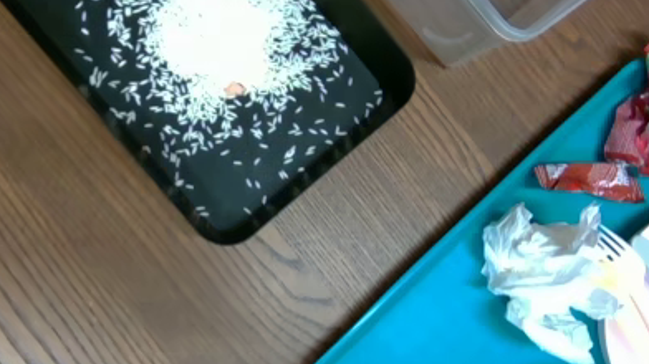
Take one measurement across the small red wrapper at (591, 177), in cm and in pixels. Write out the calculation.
Actual span ≈ 8.0 cm
Opposite edges: (535, 168), (639, 186)
Apparent span = √((639 − 535)² + (186 − 168)²) = 106 px
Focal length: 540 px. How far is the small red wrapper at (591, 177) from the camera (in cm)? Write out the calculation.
Depth = focal length × actual span / apparent span = 540 × 8.0 / 106 = 40.8 cm
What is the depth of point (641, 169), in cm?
39.9
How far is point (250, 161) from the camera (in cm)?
39.4
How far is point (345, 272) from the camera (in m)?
0.402
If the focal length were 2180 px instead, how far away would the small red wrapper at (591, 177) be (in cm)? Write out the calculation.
Depth = focal length × actual span / apparent span = 2180 × 8.0 / 106 = 164.5 cm
